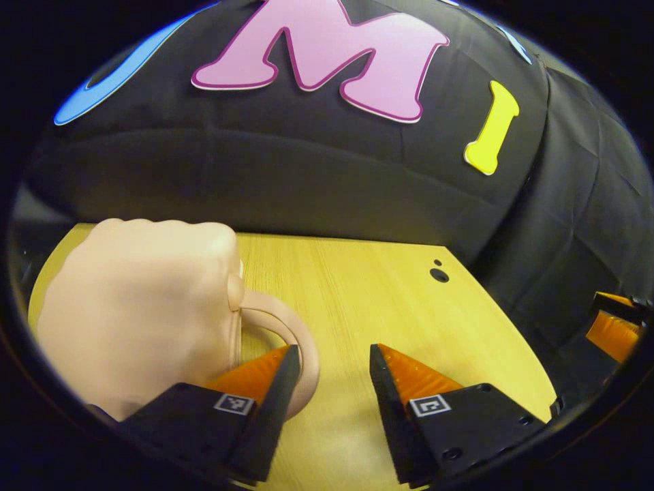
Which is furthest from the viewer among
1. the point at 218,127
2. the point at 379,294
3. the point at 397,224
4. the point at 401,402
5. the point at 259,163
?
the point at 397,224

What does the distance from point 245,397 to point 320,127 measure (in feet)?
1.201

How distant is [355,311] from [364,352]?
0.088 metres

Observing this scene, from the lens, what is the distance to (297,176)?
14.45 inches

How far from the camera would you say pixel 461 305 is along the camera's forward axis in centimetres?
44.0

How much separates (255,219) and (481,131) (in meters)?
0.551

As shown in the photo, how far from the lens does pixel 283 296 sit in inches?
14.50

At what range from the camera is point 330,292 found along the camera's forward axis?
0.400 m

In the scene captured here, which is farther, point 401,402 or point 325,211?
point 325,211

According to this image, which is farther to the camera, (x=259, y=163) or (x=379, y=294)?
(x=379, y=294)

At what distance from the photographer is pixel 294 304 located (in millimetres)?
360

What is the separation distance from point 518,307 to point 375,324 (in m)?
0.686

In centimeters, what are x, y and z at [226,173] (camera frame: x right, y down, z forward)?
(-17.1, -13.7, 32.7)

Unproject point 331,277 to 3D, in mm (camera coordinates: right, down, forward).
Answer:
(8, 73, 434)

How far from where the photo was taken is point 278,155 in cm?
32.6

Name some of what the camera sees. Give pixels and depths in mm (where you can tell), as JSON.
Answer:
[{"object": "wooden table", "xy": [372, 286], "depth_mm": 437}, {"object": "pale pink suitcase", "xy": [133, 307]}]

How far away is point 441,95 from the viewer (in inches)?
10.73

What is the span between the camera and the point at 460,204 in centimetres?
50.7
